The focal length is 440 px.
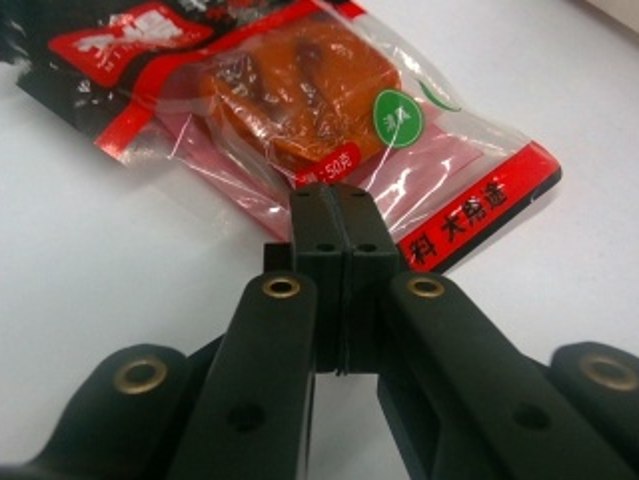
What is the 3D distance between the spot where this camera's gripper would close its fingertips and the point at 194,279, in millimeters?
35

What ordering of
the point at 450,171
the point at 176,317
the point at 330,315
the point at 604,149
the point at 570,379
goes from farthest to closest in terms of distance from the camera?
the point at 604,149 → the point at 450,171 → the point at 176,317 → the point at 330,315 → the point at 570,379

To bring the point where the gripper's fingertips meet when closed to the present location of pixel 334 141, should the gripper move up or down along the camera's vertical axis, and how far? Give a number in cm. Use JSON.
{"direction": "up", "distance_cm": 2.0}

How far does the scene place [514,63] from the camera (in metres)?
0.179

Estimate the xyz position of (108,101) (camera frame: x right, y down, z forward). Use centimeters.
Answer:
(-5.7, -3.7, 11.3)

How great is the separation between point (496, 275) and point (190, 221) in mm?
87

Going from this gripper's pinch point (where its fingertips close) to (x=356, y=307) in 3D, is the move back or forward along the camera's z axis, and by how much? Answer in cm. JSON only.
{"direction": "back", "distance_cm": 2.8}

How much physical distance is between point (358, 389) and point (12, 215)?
0.099m

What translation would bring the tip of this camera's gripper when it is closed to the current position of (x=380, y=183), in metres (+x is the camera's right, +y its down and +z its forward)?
(0.016, -0.010, 0.008)

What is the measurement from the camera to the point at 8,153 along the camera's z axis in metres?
0.120

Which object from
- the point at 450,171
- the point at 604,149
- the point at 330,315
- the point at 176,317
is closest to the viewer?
the point at 330,315

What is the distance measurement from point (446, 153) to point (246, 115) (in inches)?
2.41

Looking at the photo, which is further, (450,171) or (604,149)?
(604,149)

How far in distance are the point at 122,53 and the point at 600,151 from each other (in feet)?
0.534

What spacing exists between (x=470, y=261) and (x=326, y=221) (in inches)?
2.29

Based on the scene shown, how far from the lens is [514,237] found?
13.3 centimetres

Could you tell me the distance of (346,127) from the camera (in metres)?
0.110

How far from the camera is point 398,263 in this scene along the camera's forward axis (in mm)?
79

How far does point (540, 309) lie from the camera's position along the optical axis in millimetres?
122

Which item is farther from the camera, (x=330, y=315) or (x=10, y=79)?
(x=10, y=79)

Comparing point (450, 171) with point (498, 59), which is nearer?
point (450, 171)

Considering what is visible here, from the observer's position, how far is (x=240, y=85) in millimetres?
109

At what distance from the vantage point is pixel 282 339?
6.1 cm

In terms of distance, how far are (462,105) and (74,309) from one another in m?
0.141

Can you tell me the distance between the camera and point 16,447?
0.085m

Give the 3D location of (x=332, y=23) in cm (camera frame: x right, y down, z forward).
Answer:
(0.4, -6.6, 13.2)

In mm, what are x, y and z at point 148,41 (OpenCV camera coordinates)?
(-50, -58, 125)
